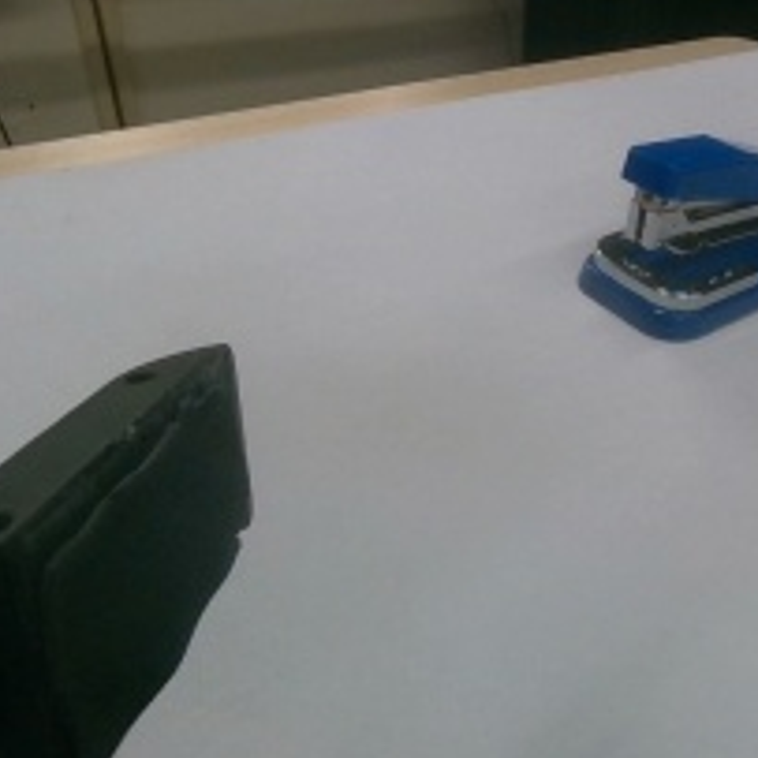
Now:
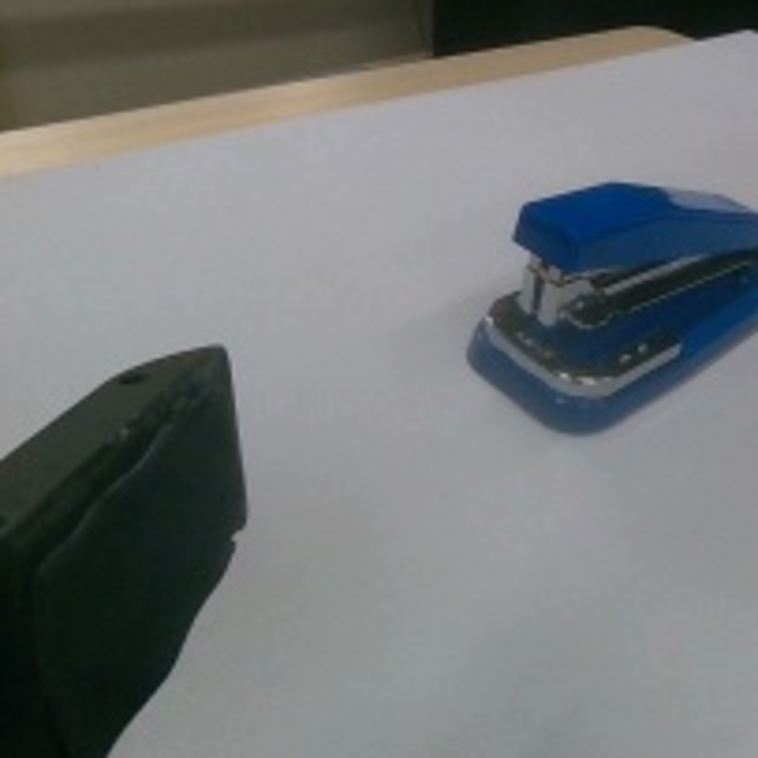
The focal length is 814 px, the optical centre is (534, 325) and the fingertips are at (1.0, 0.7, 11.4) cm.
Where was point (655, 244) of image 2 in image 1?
[741, 184]
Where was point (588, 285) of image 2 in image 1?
[683, 217]
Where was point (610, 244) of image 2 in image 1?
[703, 179]
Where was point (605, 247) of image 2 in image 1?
[699, 182]
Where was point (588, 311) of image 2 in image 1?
[682, 241]
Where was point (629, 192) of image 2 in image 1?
[718, 144]
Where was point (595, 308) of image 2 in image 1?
[689, 239]
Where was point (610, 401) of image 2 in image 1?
[701, 315]
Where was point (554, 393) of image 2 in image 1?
[653, 307]
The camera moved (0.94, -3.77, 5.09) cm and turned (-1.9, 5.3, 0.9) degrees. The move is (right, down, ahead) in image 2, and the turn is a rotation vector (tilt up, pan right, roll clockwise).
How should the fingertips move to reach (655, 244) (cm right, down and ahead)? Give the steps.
In image 1: (741, 184)
Lens distortion: small
With the camera's turn undone = (741, 184) rotated by (1.9, -5.3, -0.9) degrees = (661, 156)
Shift in y = 156 − 244 = -88 px
Pixels from centre = 156 − 325 = -169 px
Depth = (focal length × move down − pixels from centre × move ahead) ÷ shift = (814 × (-3.77) − (-169) × 5.09) ÷ (-88) = (-3068.78 − (-860.21)) ÷ (-88) = -2208.57 ÷ (-88) = 25.1 cm
Right of the camera = (x − centre x) × depth ÷ focal length = (655 − 534) × 25.1 ÷ 814 = 3.7 cm
Down from the camera = (y − centre y) × depth ÷ focal length = (244 − 325) × 25.1 ÷ 814 = -2.5 cm
Offset = (right, down, depth) − fingertips = (3.7, -2.5, 25.1) − (1.0, 0.7, 11.4) = (2.7, -3.2, 13.7) cm
Would closing now pinch that exact spot? no
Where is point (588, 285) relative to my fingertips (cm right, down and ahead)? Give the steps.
In image 1: (683, 217)
Lens distortion: small
With the camera's turn undone = (683, 217) rotated by (1.9, -5.3, -0.9) degrees = (605, 189)
Shift in y = 189 − 285 = -96 px
Pixels from centre = 189 − 325 = -136 px
Depth = (focal length × move down − pixels from centre × move ahead) ÷ shift = (814 × (-3.77) − (-136) × 5.09) ÷ (-96) = (-3068.78 − (-692.24)) ÷ (-96) = -2376.54 ÷ (-96) = 24.8 cm
Right of the camera = (x − centre x) × depth ÷ focal length = (588 − 534) × 24.8 ÷ 814 = 1.6 cm
Down from the camera = (y − centre y) × depth ÷ focal length = (285 − 325) × 24.8 ÷ 814 = -1.2 cm
Offset = (right, down, depth) − fingertips = (1.6, -1.2, 24.8) − (1.0, 0.7, 11.4) = (0.6, -1.9, 13.4) cm
Would closing now pinch that exact spot? no
